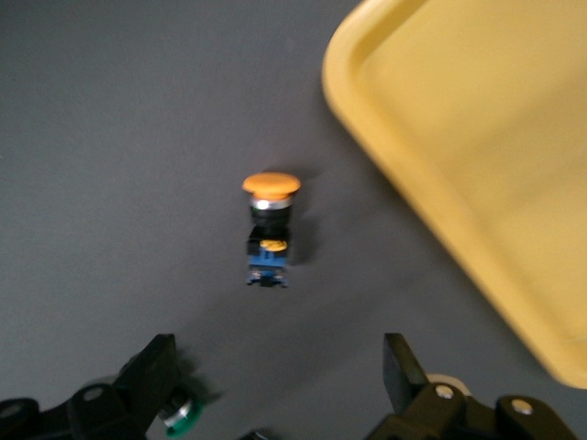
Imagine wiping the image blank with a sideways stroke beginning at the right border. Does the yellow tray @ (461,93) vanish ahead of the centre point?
yes
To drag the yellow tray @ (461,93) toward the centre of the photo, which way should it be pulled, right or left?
left
